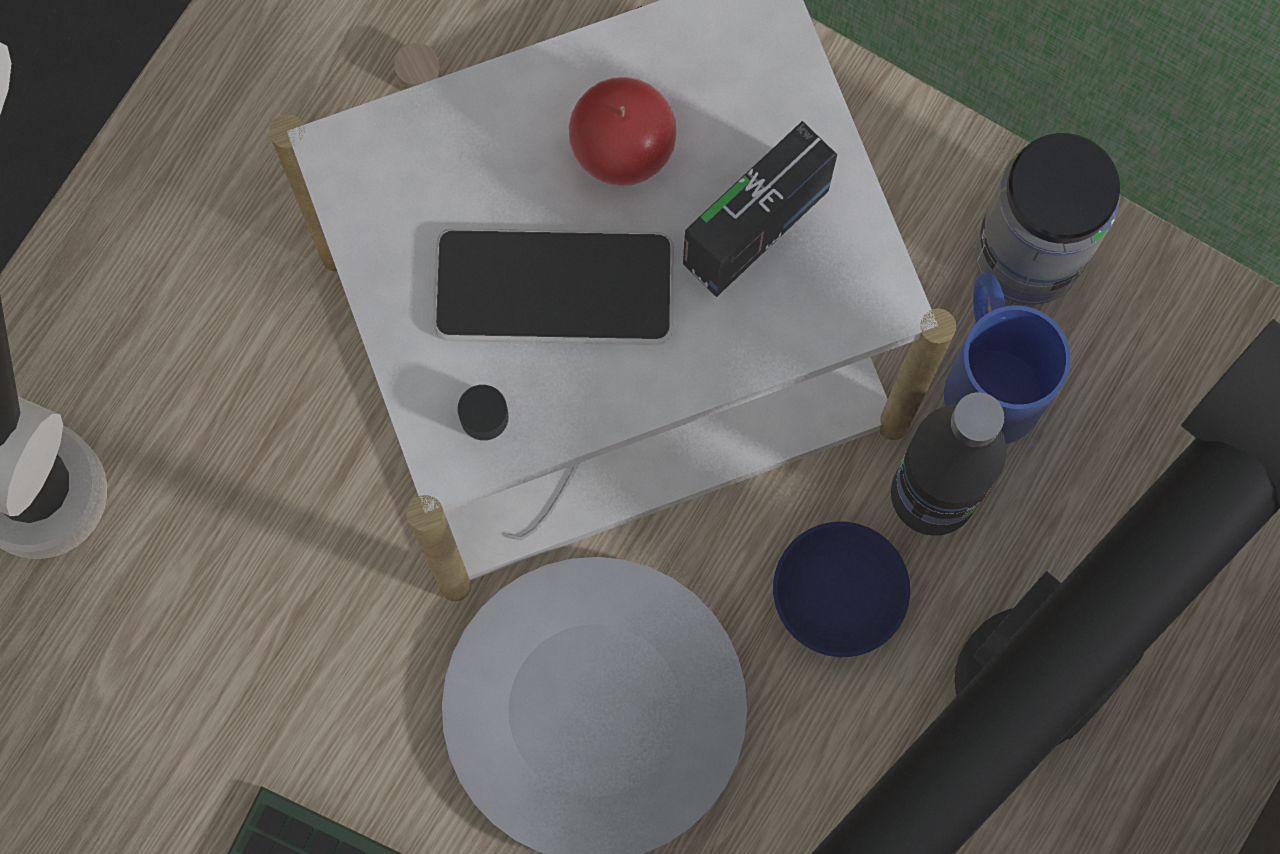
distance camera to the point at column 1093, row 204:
1.62 meters
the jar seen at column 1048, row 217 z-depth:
1.62 meters
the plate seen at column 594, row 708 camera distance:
1.70 meters
